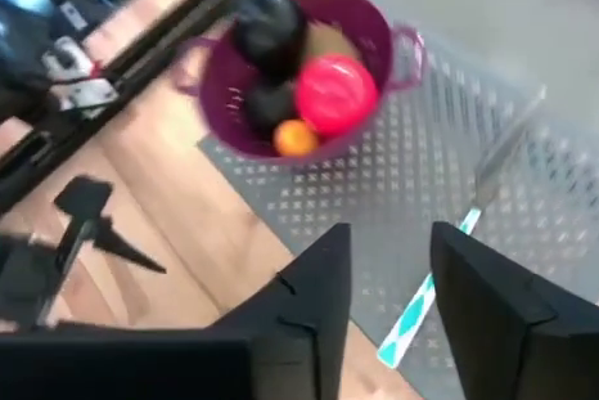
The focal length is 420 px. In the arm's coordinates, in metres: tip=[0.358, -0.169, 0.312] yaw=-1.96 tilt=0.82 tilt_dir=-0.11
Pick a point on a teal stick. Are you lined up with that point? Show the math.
Teal stick: pixel (417, 308)
Spot straight below the gripper: (459, 318)
Gap right in the image ≈ -0.028 m
Gap up in the image ≈ 0.007 m
Image right, in the arm's axes = (cos(yaw), sin(yaw)) = (cos(-1.96), sin(-1.96)) = (-0.379, -0.925)
Image up, in the arm's axes = (-sin(yaw), cos(yaw)) = (0.925, -0.379)
Move = gap right × image right + gap up × image up = -0.028 × (-0.379, -0.925) + 0.007 × (0.925, -0.379) = (0.017, 0.023) m
Target = tip + move = (0.358, -0.169) + (0.017, 0.023) = (0.375, -0.146) m
Distance to move = √(0.017² + 0.023²) = 0.029 m
Lined up (within 0.02 m)? 0.029 ≥ 0.02, so no
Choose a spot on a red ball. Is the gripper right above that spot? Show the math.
Red ball: pixel (334, 91)
Spot straight below the gripper: (459, 318)
Gap right in the image ≈ -0.060 m
Gap up in the image ≈ 0.134 m
Image right, in the arm's axes = (cos(yaw), sin(yaw)) = (cos(-1.96), sin(-1.96)) = (-0.379, -0.925)
Image up, in the arm's axes = (-sin(yaw), cos(yaw)) = (0.925, -0.379)
Move = gap right × image right + gap up × image up = -0.060 × (-0.379, -0.925) + 0.134 × (0.925, -0.379) = (0.147, 0.005) m
Target = tip + move = (0.358, -0.169) + (0.147, 0.005) = (0.505, -0.164) m
Distance to move = √(0.147² + 0.005²) = 0.147 m
Lined up (within 0.02 m)? 0.147 ≥ 0.02, so no
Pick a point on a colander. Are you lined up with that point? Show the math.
Colander: pixel (388, 61)
Spot straight below the gripper: (459, 318)
Gap right in the image ≈ -0.027 m
Gap up in the image ≈ 0.166 m
Image right, in the arm's axes = (cos(yaw), sin(yaw)) = (cos(-1.96), sin(-1.96)) = (-0.379, -0.925)
Image up, in the arm's axes = (-sin(yaw), cos(yaw)) = (0.925, -0.379)
Move = gap right × image right + gap up × image up = -0.027 × (-0.379, -0.925) + 0.166 × (0.925, -0.379) = (0.164, -0.038) m
Target = tip + move = (0.358, -0.169) + (0.164, -0.038) = (0.522, -0.207) m
Distance to move = √(0.164² + (-0.038)²) = 0.168 m
Lined up (within 0.02 m)? 0.168 ≥ 0.02, so no
